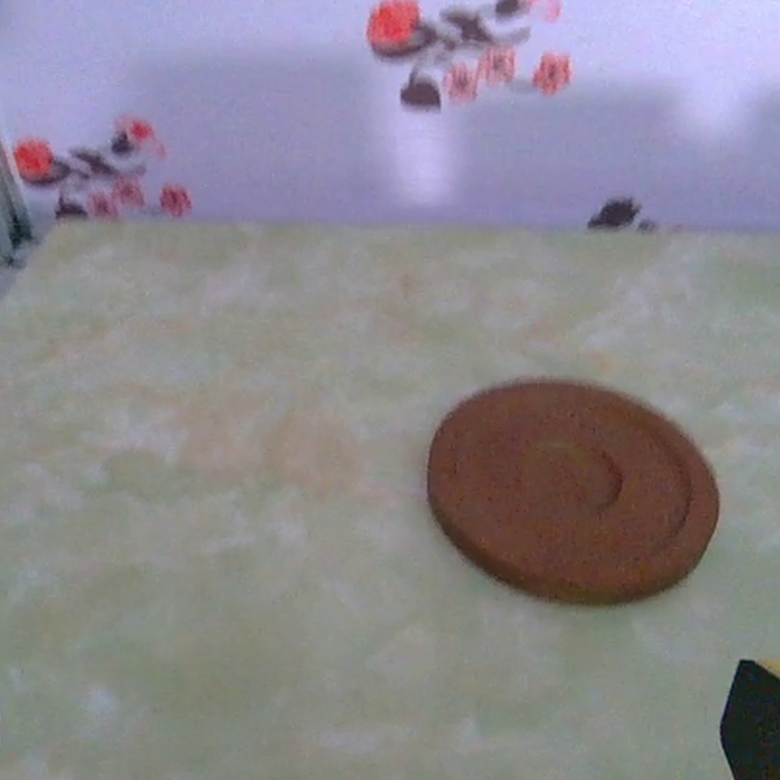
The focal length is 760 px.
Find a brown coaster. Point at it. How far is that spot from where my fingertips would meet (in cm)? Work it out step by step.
Where the fingertips would meet: pixel (355, 648), depth ≈ 9.5 cm
Brown coaster: pixel (572, 488), depth ≈ 29.0 cm
Ahead = object depth - fingertip depth = 29.0 - 9.5 = 19.5 cm
Right of the fingertips ≈ 8.6 cm
Down from the fingertips ≈ 0.0 cm
Straight-line distance = sqrt(ahead^2 + right^2 + down^2) = sqrt(19.5^2 + 8.6^2 + 0.0^2) = 21.3 cm
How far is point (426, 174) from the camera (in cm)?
47.1
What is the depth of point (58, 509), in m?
0.30
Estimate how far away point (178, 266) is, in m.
0.43
